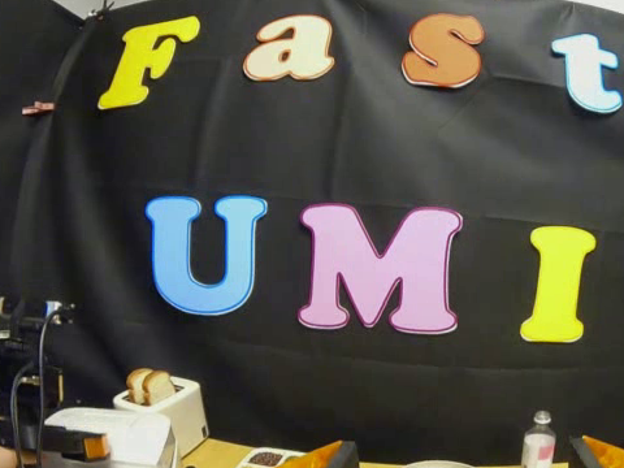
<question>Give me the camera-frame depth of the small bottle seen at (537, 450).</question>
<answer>~56.9 centimetres</answer>
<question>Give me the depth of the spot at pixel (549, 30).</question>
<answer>~83.7 centimetres</answer>
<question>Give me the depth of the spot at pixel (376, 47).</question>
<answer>~93.3 centimetres</answer>
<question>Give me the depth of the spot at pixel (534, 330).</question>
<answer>~80.4 centimetres</answer>
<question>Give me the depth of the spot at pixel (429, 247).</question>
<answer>~88.5 centimetres</answer>
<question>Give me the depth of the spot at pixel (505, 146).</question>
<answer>~85.1 centimetres</answer>
